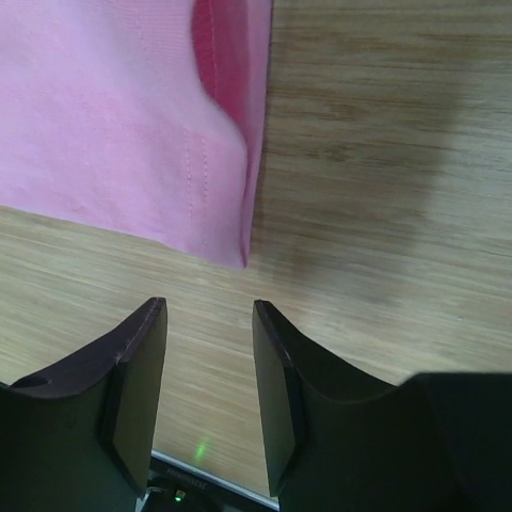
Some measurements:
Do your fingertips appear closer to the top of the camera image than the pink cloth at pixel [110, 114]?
no
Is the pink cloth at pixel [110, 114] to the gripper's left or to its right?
left
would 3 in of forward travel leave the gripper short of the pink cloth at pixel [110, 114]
no
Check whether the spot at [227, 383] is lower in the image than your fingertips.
yes
